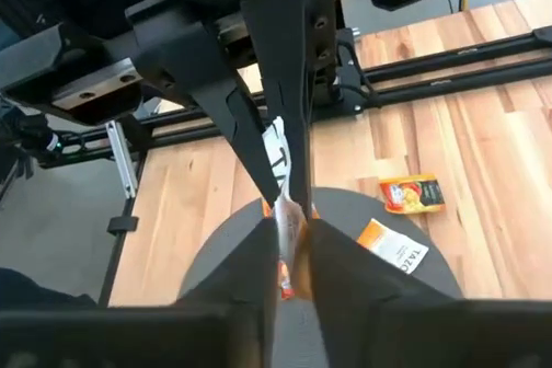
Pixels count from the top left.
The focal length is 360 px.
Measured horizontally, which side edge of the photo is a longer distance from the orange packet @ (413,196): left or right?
left
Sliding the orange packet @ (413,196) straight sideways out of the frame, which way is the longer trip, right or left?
left
